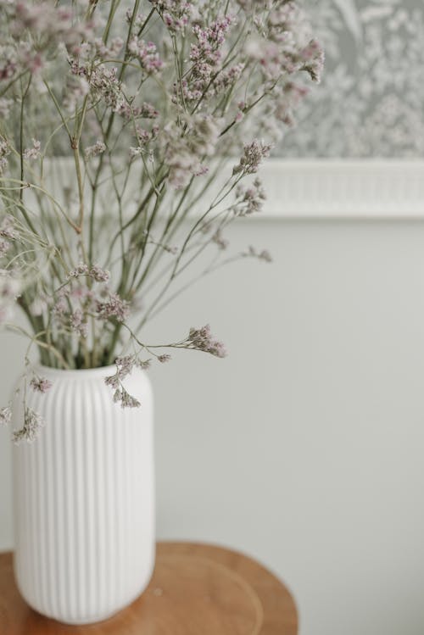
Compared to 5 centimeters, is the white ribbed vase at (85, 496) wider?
Yes

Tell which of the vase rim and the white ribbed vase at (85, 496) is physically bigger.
white ribbed vase

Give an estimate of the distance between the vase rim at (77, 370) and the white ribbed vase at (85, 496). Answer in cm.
10.8

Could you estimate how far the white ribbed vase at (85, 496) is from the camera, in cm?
88.9

